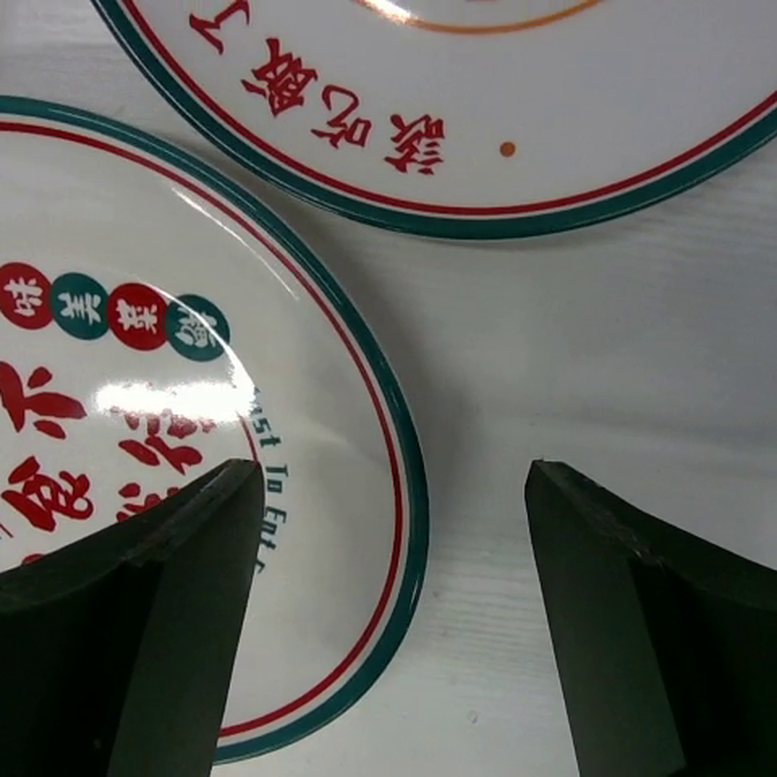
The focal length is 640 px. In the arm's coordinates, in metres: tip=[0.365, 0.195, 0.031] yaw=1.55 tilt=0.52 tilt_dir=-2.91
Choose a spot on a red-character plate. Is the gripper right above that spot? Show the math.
Red-character plate: at (112, 327)
Spot straight below the gripper: (399, 453)
Error right in the picture ≈ -0.080 m
Error up in the picture ≈ 0.027 m
Picture right, in the arm's axes = (cos(yaw), sin(yaw)) = (cos(1.55), sin(1.55)) = (0.021, 1.000)
Picture up, in the arm's axes = (-sin(yaw), cos(yaw)) = (-1.000, 0.021)
Move = error right × picture right + error up × picture up = -0.080 × (0.021, 1.000) + 0.027 × (-1.000, 0.021) = (-0.029, -0.079) m
Target = tip + move = (0.365, 0.195) + (-0.029, -0.079) = (0.336, 0.116) m
Length of the move = √((-0.029)² + (-0.079)²) = 0.084 m
Lined up (within 0.02 m)? 0.084 ≥ 0.02, so no
